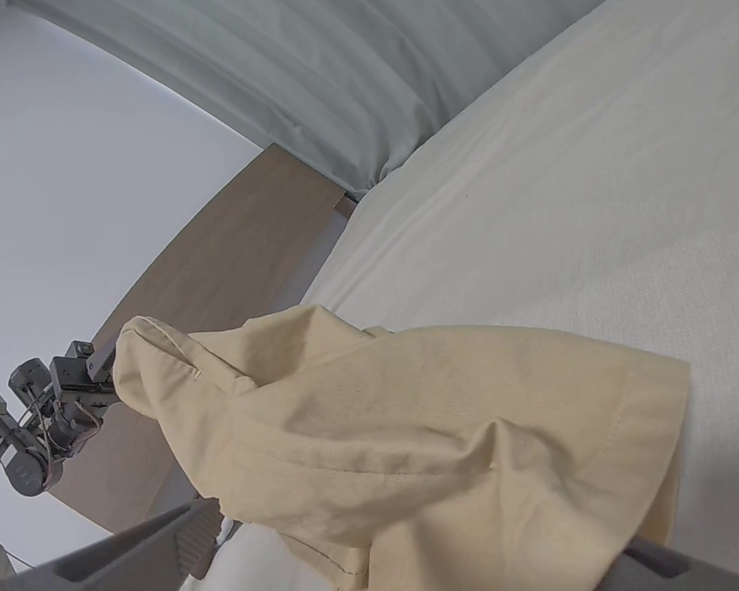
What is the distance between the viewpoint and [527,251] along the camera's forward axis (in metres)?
0.263

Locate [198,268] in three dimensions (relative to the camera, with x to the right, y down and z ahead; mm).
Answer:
(-561, -99, 1015)

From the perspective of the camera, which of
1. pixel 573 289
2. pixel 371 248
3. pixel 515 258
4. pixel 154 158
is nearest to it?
pixel 573 289

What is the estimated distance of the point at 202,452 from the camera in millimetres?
168

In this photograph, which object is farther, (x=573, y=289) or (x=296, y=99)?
(x=296, y=99)

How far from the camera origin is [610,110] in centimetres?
28.2

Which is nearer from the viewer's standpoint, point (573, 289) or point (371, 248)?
point (573, 289)

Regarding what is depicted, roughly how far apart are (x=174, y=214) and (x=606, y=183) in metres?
1.274

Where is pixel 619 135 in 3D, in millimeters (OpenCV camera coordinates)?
(229, -154, 245)

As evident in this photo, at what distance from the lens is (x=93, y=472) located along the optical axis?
25.19 inches

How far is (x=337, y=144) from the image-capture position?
51.39 inches

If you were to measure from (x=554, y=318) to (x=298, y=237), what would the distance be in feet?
3.801

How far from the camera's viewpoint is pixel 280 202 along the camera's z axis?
127.2 centimetres

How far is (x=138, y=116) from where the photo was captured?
1.147 metres

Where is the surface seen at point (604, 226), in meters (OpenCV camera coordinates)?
(0.167, -0.053, 0.203)

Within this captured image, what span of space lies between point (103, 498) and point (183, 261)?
75.4cm

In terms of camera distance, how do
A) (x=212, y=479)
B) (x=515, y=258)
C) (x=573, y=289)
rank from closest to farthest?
(x=212, y=479)
(x=573, y=289)
(x=515, y=258)

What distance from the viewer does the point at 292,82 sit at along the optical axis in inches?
45.25

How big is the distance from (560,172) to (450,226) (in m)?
0.174

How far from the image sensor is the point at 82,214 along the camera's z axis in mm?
917

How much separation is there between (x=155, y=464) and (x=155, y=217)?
0.831 m

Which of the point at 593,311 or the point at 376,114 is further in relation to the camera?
the point at 376,114

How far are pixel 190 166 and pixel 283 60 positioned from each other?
54.6 centimetres
